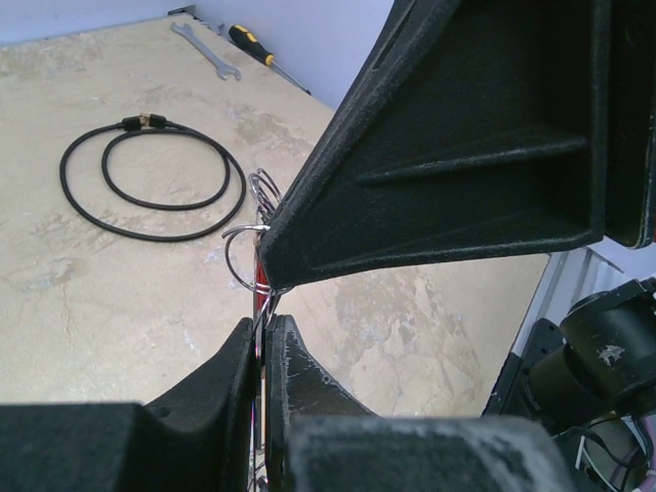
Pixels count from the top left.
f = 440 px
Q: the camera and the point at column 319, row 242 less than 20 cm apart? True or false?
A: true
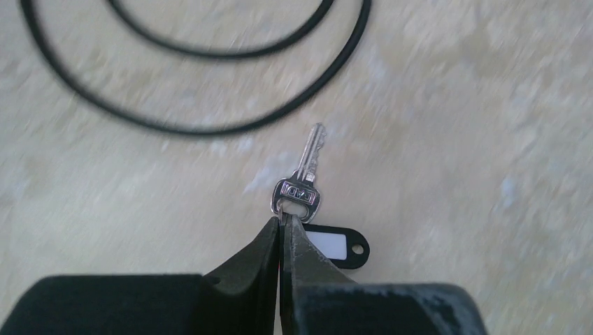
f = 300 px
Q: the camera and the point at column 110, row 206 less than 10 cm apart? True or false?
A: false
